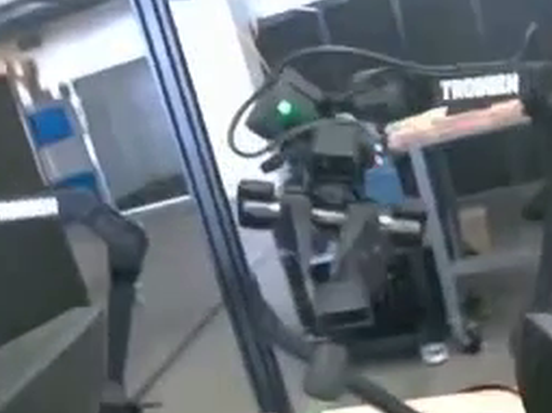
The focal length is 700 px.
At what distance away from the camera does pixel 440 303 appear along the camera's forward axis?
10.338 ft

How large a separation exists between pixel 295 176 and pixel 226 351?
124.90 inches

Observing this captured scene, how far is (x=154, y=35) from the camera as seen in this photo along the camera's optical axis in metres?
0.81

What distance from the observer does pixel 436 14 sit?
4.76m

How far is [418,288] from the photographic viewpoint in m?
3.19

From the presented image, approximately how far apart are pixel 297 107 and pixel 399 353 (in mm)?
2656

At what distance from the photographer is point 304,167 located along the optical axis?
67.7 centimetres

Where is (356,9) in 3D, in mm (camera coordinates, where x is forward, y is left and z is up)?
(4961, -556, 1382)

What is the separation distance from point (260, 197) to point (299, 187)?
39 millimetres

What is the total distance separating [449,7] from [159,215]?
245.4 cm

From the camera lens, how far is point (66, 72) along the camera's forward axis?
15.784 feet

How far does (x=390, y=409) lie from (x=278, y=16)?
461.2 centimetres

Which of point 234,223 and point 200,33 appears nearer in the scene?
point 234,223

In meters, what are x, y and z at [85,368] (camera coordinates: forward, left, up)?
(0.092, 0.025, -0.022)

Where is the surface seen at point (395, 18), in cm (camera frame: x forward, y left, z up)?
(487.1, -81.3, 129.5)

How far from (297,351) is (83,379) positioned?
814mm

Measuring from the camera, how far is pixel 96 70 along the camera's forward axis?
4.81m

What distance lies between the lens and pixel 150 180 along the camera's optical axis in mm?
4957

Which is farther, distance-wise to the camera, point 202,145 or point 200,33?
point 200,33

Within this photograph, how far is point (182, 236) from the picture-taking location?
5070mm
